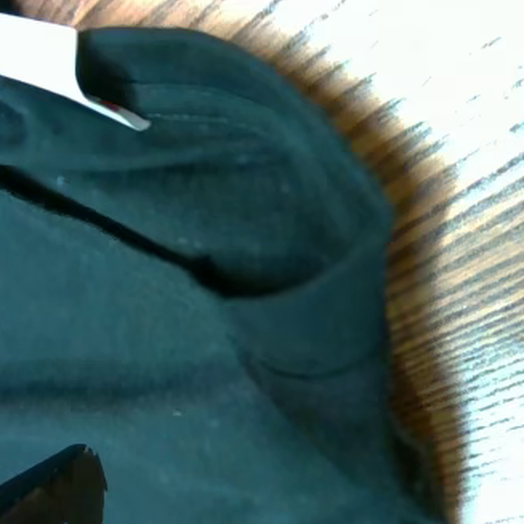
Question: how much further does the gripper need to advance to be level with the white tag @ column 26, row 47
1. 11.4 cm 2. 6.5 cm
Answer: 2.

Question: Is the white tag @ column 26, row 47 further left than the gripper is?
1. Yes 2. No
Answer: 1.

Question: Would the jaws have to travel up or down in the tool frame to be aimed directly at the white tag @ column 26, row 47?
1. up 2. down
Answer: 1.

